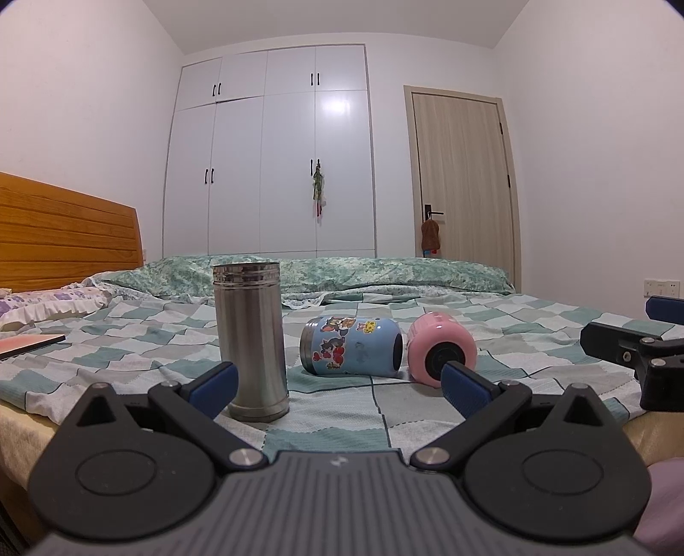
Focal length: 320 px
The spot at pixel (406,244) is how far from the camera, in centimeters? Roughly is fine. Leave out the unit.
236
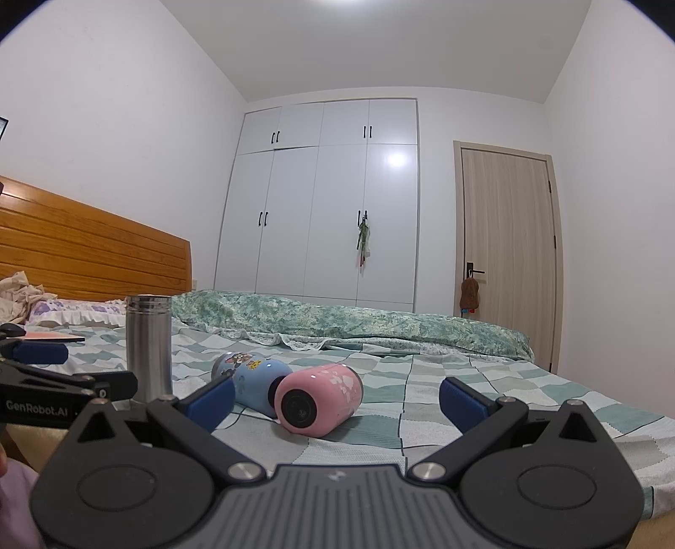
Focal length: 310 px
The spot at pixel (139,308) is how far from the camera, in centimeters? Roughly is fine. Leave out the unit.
32
